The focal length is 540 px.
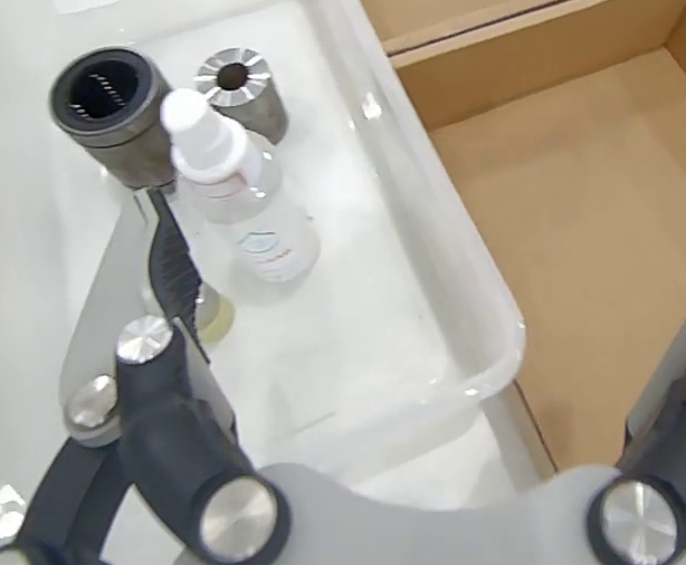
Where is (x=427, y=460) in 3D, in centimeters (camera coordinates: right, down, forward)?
(3.9, 8.3, 27.1)

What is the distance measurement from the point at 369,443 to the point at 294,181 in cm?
17.7

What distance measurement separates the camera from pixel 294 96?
33.5 cm

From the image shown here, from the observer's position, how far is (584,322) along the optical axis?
27.1cm

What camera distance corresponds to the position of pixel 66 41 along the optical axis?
347mm

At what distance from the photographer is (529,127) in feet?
0.998

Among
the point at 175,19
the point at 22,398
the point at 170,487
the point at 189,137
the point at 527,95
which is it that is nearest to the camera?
the point at 170,487

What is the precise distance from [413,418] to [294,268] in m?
0.124

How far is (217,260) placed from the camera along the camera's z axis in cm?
31.3

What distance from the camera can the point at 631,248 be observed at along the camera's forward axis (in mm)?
276

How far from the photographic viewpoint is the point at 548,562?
6.0 cm

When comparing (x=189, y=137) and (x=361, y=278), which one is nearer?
(x=189, y=137)

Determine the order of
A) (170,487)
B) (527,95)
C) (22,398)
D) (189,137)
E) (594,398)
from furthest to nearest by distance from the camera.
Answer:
1. (527,95)
2. (22,398)
3. (594,398)
4. (189,137)
5. (170,487)

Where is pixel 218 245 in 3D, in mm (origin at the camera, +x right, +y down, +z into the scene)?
(-68, -21, 315)

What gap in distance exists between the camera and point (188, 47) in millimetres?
355

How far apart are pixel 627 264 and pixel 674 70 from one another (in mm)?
145

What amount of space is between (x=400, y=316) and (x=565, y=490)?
0.743 feet

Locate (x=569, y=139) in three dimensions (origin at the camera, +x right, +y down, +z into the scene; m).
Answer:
(0.133, -0.083, 0.299)

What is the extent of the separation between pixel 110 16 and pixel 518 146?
0.265 m

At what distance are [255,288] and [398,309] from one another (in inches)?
3.01

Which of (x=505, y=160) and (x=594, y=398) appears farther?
(x=505, y=160)

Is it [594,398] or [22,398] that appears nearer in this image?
[594,398]

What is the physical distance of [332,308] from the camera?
0.976 feet
